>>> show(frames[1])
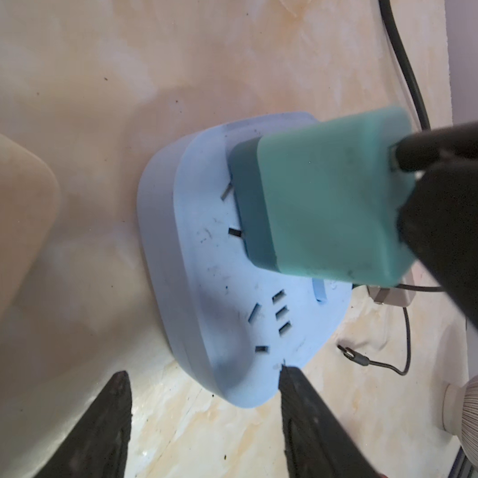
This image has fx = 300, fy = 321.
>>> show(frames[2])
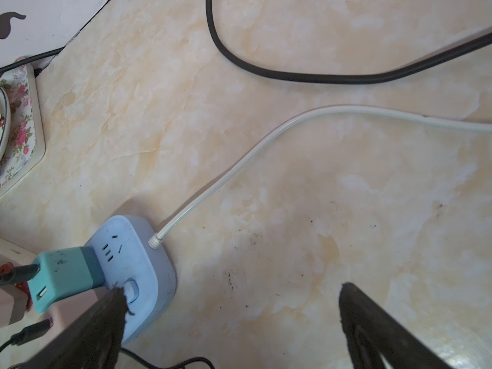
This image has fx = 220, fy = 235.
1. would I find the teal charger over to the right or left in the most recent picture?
Left
